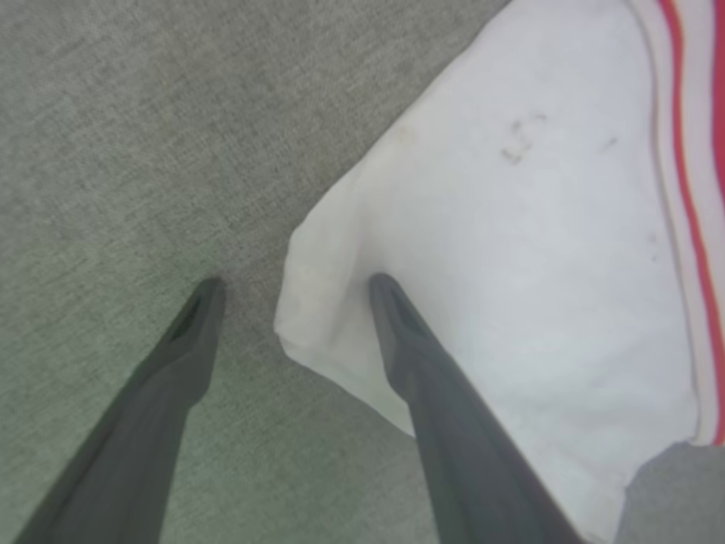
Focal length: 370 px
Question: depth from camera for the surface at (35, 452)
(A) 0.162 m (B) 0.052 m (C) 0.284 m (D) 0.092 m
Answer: (D)

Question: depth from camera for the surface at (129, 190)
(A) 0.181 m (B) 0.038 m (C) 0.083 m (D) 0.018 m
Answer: (C)

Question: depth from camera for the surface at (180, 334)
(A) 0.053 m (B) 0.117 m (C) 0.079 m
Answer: (C)

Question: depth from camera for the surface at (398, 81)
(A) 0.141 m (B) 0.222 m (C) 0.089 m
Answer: (C)

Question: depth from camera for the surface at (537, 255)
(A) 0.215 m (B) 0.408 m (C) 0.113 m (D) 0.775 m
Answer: (C)

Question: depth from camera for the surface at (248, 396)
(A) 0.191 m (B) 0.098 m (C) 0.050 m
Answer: (B)

